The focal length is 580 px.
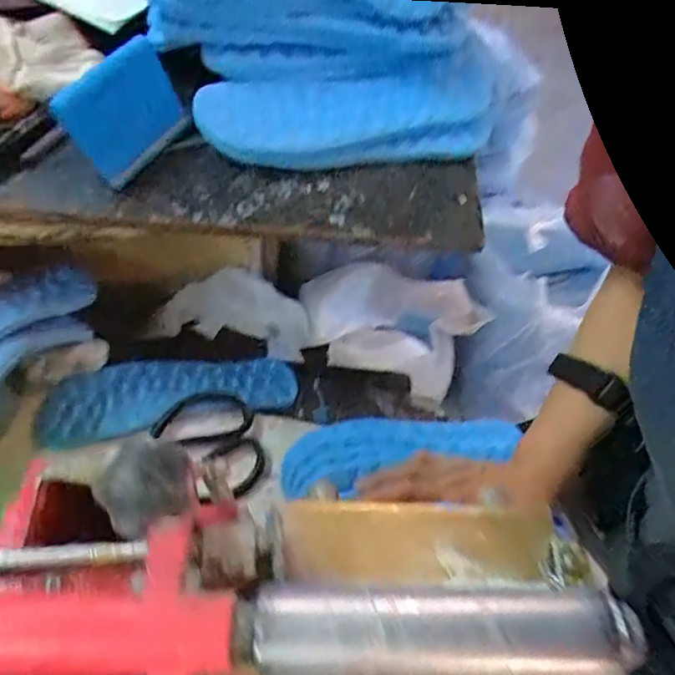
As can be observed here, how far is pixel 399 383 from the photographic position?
0.630m

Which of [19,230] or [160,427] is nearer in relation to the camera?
[19,230]

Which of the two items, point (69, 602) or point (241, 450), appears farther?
point (241, 450)

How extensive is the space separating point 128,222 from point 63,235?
54 millimetres

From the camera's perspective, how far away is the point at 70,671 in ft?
0.794

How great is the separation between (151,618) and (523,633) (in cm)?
16.1

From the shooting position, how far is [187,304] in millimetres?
637

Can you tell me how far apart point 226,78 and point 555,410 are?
0.411 metres

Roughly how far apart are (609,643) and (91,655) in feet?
0.721

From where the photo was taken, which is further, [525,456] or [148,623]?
[525,456]

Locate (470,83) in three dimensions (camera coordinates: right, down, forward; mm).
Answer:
(119, -226, 520)

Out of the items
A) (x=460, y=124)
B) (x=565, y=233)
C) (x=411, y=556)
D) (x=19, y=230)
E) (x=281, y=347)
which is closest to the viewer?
(x=411, y=556)

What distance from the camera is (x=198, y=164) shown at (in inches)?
19.32

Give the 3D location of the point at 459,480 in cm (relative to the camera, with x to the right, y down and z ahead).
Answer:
(10.1, 11.9, 48.4)

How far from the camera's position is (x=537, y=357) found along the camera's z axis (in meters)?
0.935

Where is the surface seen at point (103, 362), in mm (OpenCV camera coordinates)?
(-238, 25, 592)

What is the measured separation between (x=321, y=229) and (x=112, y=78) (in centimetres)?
20.9

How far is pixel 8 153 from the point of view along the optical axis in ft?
1.514

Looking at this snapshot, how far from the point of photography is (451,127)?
524 millimetres

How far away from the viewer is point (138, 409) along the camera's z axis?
21.65 inches

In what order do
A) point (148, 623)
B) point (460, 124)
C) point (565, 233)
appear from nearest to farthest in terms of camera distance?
point (148, 623), point (460, 124), point (565, 233)

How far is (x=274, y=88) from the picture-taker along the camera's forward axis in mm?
529

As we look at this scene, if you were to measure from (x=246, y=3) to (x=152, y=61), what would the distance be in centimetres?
10.6
